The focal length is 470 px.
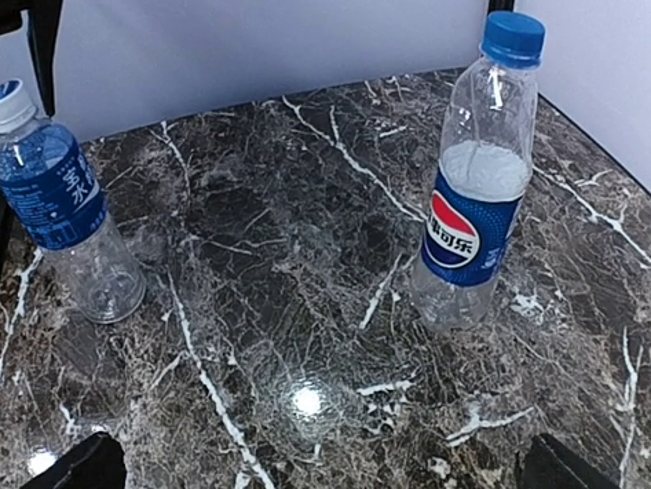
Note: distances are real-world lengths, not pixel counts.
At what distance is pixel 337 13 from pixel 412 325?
445 mm

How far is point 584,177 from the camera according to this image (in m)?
0.481

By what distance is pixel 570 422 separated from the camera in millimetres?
296

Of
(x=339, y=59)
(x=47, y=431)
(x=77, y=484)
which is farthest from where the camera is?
(x=339, y=59)

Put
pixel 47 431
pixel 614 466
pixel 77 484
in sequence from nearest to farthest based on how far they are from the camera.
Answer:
pixel 77 484
pixel 614 466
pixel 47 431

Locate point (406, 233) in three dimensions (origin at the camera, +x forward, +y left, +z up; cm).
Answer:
(42.7, -7.4, 1.0)

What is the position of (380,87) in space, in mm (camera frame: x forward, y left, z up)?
(613, -75, 212)

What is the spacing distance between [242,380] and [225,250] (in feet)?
0.434

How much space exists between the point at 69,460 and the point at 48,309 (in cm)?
35.4

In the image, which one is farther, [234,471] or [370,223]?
[370,223]

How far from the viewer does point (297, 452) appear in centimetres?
29.3

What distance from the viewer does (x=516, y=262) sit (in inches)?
15.78

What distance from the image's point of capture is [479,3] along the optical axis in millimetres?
646

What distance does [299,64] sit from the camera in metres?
0.626

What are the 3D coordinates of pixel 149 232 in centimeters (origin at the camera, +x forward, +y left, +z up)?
(43.5, 17.0, 1.1)

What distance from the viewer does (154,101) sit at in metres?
0.590

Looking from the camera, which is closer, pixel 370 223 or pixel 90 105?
pixel 370 223

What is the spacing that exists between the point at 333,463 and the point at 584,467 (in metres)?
0.238

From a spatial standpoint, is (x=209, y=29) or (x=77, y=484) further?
(x=209, y=29)

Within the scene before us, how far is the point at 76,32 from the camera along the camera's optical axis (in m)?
0.485

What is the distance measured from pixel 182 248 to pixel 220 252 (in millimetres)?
38

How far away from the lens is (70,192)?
267 millimetres

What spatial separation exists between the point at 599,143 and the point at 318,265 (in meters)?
0.436
